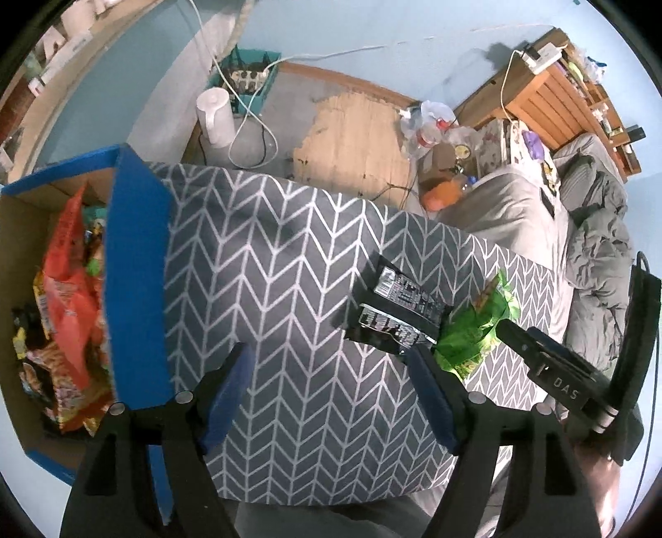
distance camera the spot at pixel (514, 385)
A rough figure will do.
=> Approx. 31cm
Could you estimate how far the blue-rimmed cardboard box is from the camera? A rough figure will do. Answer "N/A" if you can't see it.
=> Approx. 15cm
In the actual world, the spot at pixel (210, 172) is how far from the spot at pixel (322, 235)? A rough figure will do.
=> Approx. 14cm
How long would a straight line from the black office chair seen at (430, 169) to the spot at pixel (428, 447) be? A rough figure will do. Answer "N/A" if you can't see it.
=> N/A
